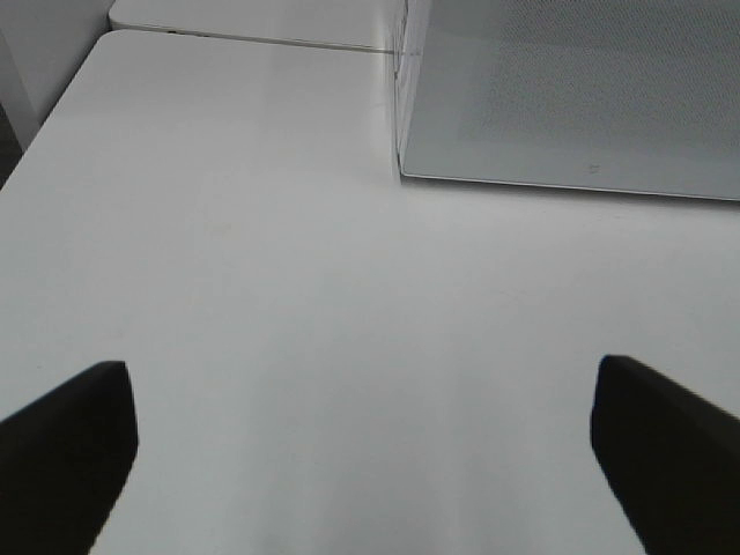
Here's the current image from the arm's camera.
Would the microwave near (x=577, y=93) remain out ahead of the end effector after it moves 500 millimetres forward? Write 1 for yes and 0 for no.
0
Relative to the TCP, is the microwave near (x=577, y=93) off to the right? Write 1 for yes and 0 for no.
1
